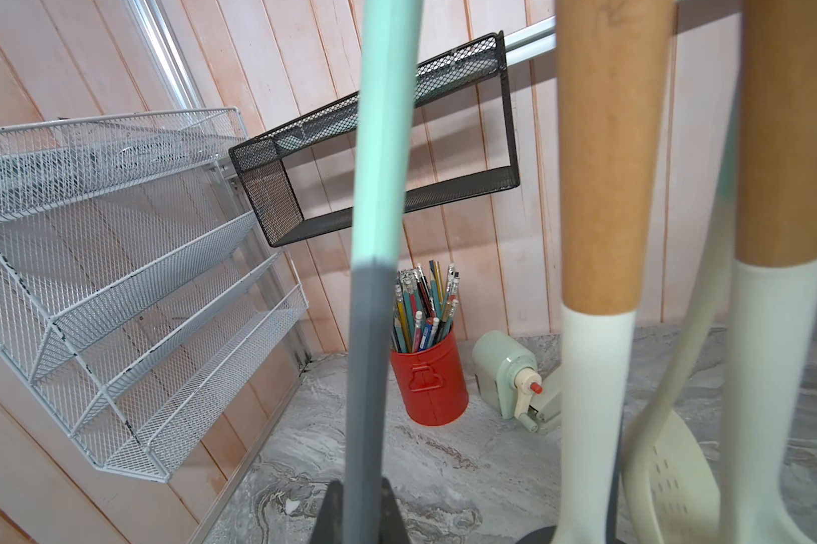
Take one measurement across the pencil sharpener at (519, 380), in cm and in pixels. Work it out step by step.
Physical size ≈ 7.5 cm
Endpoints: (494, 409), (536, 361)
Apparent size = √((536 - 494)² + (409 - 361)²) = 64 px
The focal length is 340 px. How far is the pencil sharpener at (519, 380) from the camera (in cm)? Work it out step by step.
Distance = focal length · physical size / apparent size = 340 · 7.5 / 64 = 39.8 cm
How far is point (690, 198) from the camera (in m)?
0.420
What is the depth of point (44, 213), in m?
0.348
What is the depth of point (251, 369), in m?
0.444
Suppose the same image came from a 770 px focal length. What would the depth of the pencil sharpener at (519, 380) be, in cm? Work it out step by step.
Distance = focal length · physical size / apparent size = 770 · 7.5 / 64 = 90.2 cm
